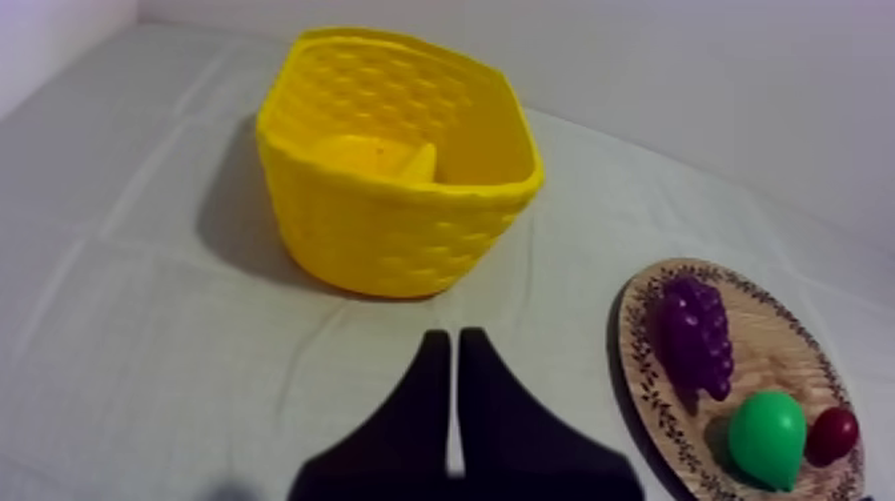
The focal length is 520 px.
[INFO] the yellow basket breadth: 0.183 metres
